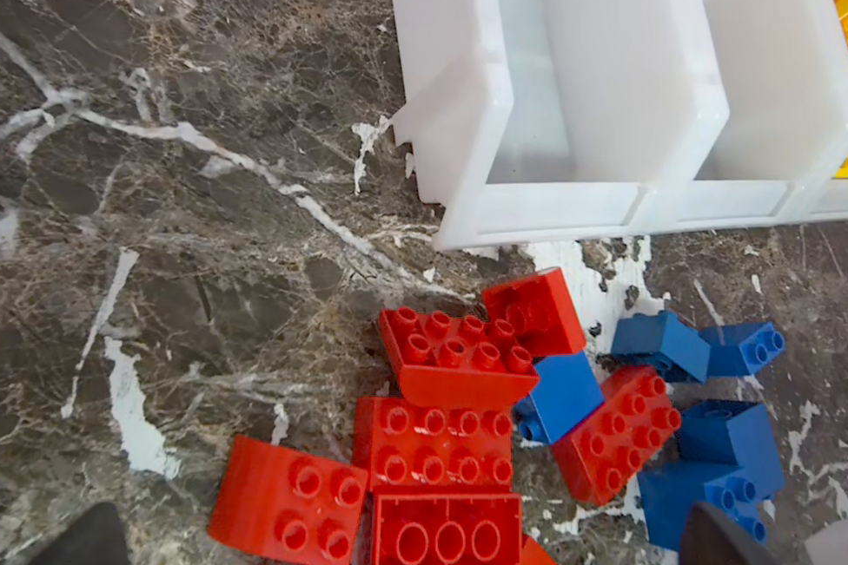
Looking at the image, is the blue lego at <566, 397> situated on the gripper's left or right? right
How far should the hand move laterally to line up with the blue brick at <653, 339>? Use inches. right 4.9
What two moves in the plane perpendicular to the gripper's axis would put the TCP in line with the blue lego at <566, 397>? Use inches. right 3.0; down 4.2
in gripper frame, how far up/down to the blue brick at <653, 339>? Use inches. down 3.8
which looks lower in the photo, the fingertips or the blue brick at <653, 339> the fingertips
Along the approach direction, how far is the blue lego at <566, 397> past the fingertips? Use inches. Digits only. 5.4
